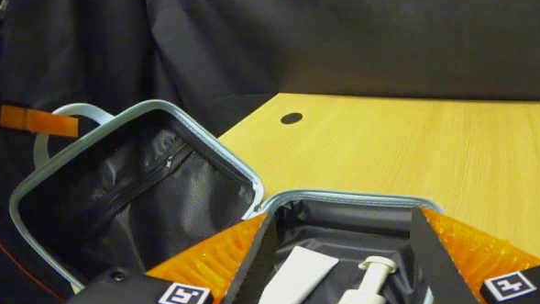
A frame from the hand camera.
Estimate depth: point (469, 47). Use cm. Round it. ~47 cm
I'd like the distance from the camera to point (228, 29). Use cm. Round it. ~76 cm
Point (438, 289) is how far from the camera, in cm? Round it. ~9 cm
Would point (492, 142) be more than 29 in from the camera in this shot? no
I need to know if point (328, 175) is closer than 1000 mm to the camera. yes
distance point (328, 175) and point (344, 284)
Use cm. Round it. ~23 cm
